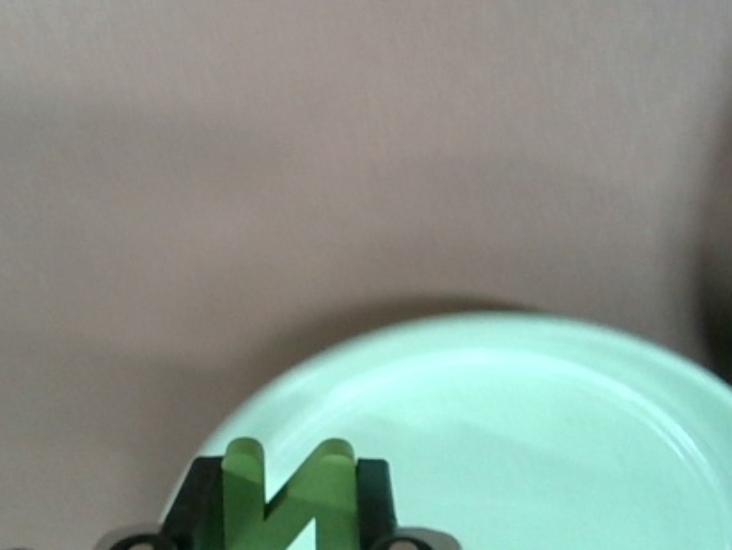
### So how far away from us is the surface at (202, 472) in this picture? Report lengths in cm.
15.0cm.

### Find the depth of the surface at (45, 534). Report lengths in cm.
22.3cm.

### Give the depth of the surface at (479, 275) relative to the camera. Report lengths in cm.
20.2cm.

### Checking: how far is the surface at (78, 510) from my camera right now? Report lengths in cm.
22.1cm.

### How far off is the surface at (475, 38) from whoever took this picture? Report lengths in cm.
18.7cm.

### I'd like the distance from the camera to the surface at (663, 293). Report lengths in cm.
20.2cm.

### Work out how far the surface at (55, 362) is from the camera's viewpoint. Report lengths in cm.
20.9cm.

